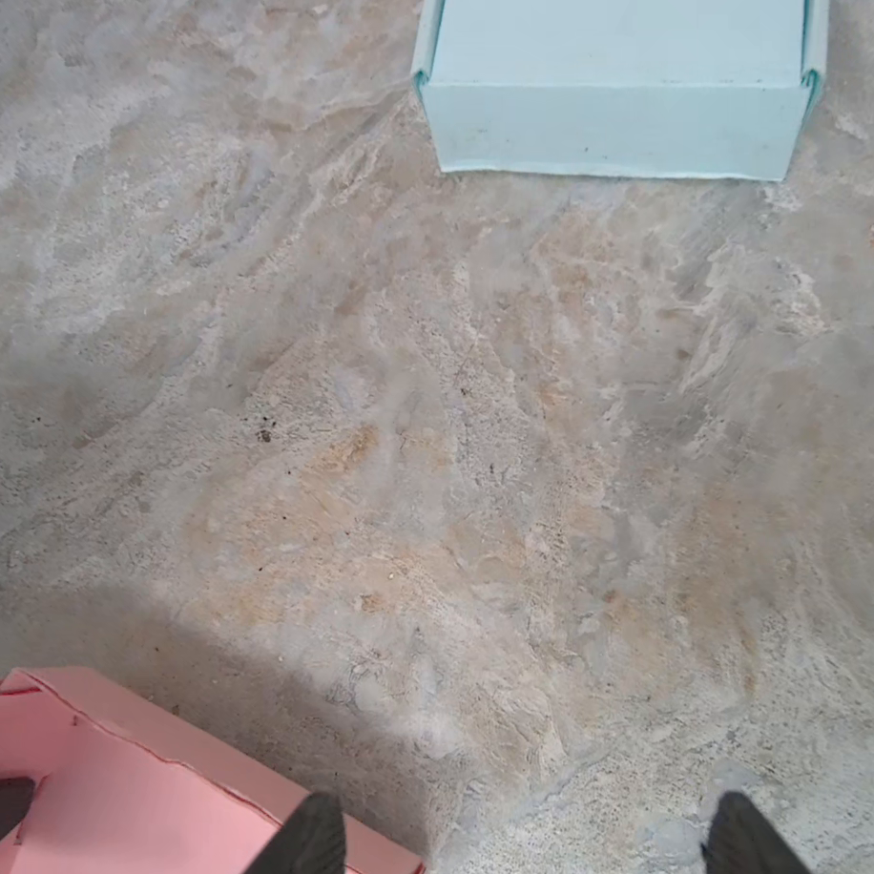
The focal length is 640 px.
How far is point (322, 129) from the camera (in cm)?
31.2
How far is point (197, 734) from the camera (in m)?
0.248
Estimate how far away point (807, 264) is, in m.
0.259
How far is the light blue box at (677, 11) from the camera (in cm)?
24.8
